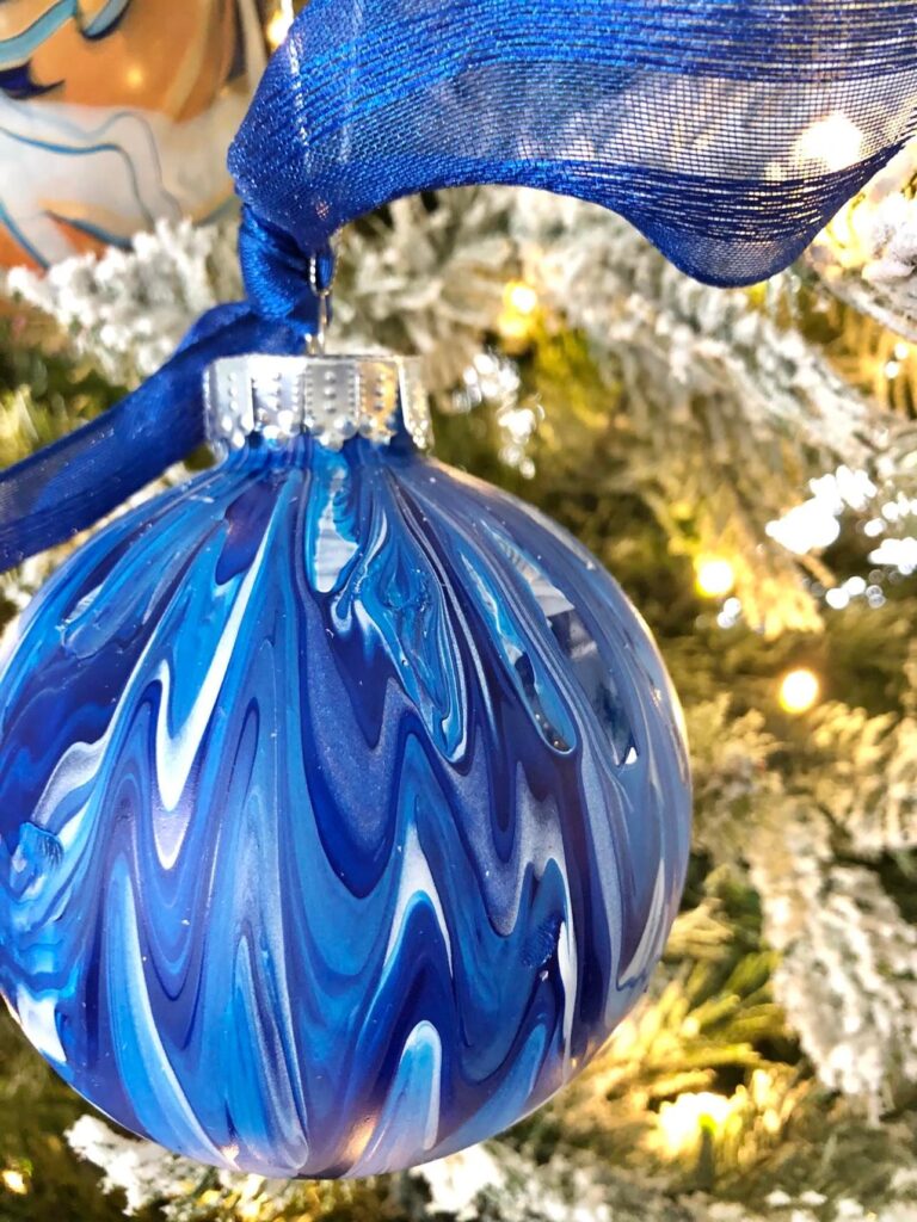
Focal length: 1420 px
What's the camera's distance to the ornament cap loop at <314, 400> in cm? No need to be exact.

16 cm.

Depth-wise, which is further back, the spot at <633, 24> or the ribbon knot at <283, 273>?

The ribbon knot at <283, 273>.

How far off is the ribbon knot at <283, 273> from the spot at <724, 732> in cm? No need to be exact.

11 cm.

